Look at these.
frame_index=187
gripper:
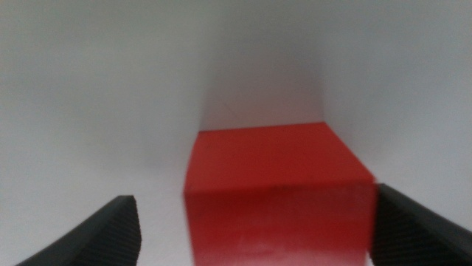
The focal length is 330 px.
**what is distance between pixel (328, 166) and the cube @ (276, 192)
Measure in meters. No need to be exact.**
0.02 m

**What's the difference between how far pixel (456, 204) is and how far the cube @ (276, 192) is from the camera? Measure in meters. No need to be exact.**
0.05 m

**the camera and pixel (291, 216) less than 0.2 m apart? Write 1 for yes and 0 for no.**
1

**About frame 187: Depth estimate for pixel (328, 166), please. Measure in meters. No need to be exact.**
0.10 m

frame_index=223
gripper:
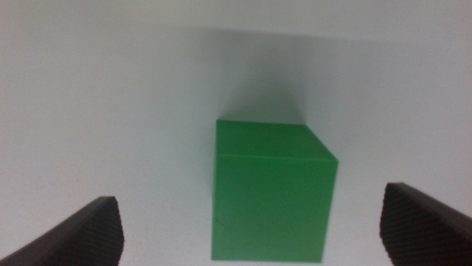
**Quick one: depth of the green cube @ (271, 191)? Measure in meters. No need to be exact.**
0.14 m

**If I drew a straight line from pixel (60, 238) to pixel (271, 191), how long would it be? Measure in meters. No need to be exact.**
0.08 m

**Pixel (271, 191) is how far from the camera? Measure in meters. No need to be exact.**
0.14 m

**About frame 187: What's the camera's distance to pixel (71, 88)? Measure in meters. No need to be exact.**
0.12 m

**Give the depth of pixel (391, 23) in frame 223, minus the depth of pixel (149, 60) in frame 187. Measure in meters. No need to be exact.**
0.04 m

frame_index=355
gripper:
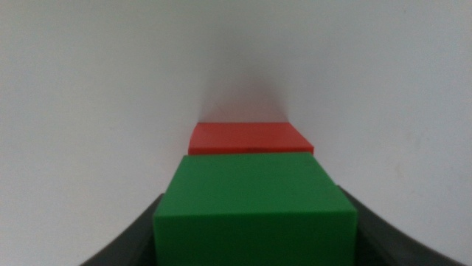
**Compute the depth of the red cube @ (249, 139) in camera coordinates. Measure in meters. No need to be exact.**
0.14 m

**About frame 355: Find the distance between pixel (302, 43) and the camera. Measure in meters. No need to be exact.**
0.16 m

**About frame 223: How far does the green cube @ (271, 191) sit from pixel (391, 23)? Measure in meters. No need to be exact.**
0.10 m

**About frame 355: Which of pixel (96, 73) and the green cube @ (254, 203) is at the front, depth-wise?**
The green cube @ (254, 203)

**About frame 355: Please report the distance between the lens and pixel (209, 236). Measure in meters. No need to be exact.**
0.08 m

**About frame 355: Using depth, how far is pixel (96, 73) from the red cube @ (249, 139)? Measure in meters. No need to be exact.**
0.08 m

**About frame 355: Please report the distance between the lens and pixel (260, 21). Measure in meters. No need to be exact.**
0.16 m

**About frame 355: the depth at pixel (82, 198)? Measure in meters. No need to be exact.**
0.18 m

